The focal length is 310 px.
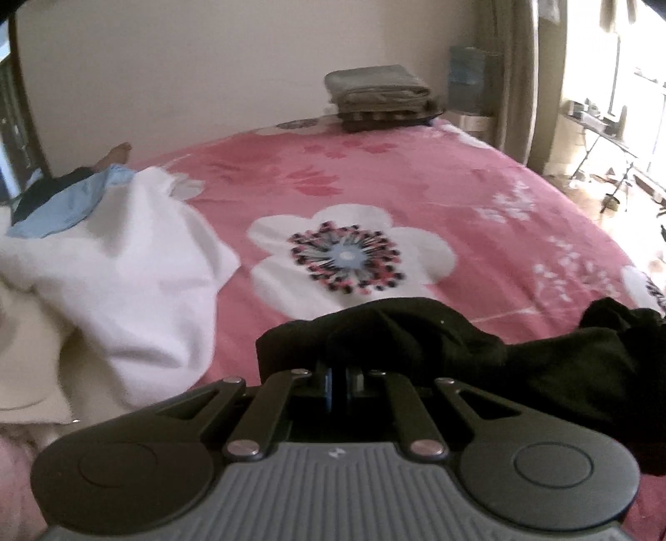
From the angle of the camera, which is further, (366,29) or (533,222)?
(366,29)

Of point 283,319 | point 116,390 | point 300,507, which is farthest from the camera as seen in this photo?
point 283,319

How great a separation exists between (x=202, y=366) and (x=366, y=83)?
0.671 meters

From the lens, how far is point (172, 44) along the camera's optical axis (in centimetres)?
95.0

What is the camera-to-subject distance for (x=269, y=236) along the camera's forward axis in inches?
15.55

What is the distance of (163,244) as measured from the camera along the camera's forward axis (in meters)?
0.263

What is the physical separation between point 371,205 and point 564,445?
0.419 meters

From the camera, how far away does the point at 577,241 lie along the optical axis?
0.357m

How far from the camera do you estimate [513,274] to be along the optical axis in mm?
325

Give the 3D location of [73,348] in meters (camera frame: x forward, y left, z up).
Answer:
(0.201, 0.223, -0.049)

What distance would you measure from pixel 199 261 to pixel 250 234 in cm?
11.5

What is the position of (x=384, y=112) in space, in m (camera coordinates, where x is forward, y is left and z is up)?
(0.610, -0.121, 0.398)

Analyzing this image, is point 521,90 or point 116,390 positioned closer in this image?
point 116,390

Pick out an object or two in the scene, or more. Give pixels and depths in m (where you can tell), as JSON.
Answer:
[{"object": "rumpled white garment", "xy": [125, 283], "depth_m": 0.217}, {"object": "pink floral bed cover", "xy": [416, 187], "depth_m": 0.466}, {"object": "crumpled black cloth garment", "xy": [479, 354]}]

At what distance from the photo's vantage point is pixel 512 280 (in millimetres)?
320

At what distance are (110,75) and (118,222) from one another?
1.414 metres

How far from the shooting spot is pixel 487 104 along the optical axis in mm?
1378

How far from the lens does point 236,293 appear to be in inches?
12.92
